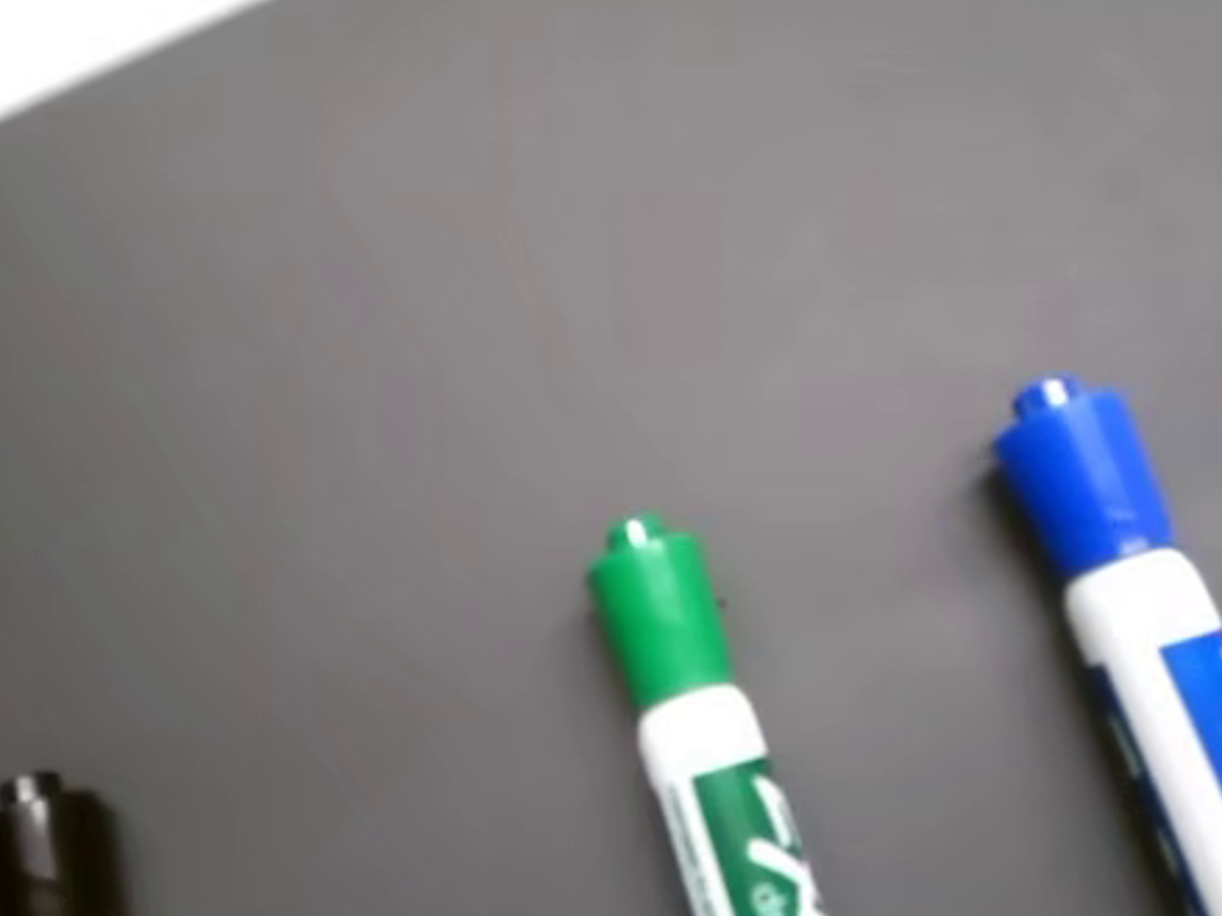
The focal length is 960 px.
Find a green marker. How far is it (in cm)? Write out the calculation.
Position in the image: (758, 909)
Opposite edges: (667, 818), (772, 782)
Size in pixels = √((772 - 667)² + (818 - 782)²) = 111 px
Physical size ≈ 1.5 cm
Distance = focal length × physical size / size in pixels = 960 × 1.5 / 111 = 13.0 cm
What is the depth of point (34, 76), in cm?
22.7
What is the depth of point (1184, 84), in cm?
16.4
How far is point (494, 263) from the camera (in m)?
0.190
